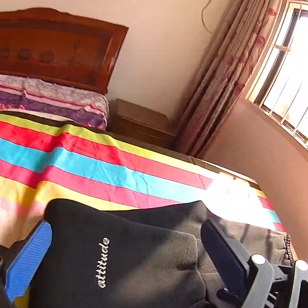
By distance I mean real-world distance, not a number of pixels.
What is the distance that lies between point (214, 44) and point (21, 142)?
1539 mm

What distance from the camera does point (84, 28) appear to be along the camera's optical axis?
106.7 cm

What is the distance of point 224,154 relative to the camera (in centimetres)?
120.5

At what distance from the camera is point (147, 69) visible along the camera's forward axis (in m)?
1.43

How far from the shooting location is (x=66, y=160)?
343 millimetres

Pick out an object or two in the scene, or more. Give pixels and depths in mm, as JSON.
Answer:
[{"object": "curtain", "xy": [225, 74], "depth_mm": 1129}, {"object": "wooden headboard", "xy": [39, 47], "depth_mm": 1027}, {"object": "nightstand", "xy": [142, 121], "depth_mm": 1287}, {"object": "striped cover", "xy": [69, 160], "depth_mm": 345}, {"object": "pants", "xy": [142, 286], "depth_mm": 173}]

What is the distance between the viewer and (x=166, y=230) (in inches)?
9.88

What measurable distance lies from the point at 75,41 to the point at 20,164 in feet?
4.01

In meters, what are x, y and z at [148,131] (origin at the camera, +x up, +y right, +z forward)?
(0.165, -0.040, 1.306)

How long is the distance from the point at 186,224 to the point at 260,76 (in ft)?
3.95

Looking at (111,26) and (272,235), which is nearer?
(272,235)

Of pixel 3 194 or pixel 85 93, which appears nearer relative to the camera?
pixel 3 194

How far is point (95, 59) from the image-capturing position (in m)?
1.20

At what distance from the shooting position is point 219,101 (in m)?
1.17

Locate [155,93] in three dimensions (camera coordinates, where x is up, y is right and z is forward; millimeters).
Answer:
(534, 22, 1568)

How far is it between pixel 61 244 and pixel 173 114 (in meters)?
1.64

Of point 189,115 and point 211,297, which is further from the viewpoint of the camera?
point 189,115

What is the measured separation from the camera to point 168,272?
0.20 m
